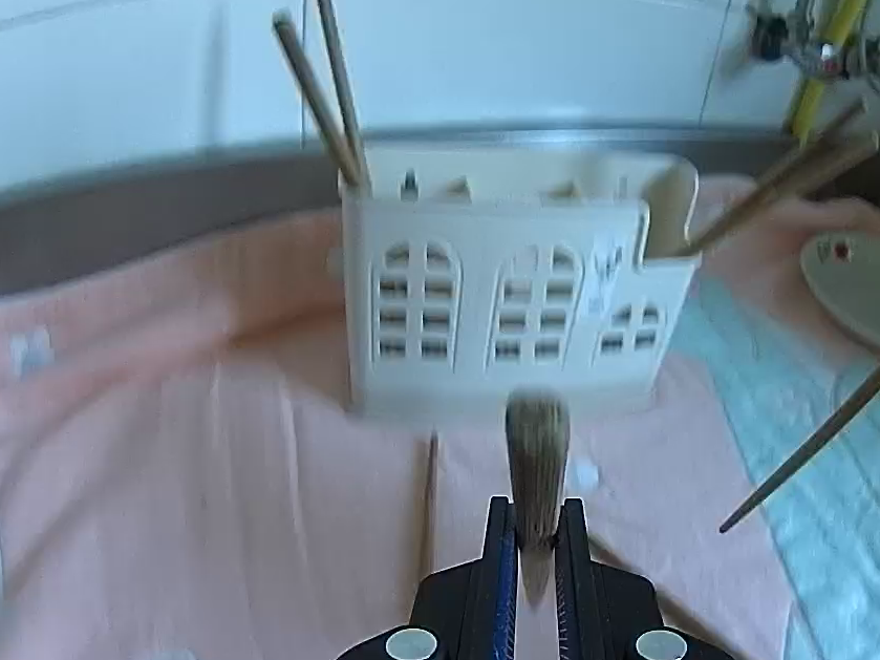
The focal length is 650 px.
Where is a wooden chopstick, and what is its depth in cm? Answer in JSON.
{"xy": [295, 62], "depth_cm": 21.9}
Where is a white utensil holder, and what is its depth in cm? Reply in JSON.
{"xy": [492, 271], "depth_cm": 31.2}
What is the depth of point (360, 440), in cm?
35.0
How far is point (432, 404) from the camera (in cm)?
36.0
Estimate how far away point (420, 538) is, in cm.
30.6
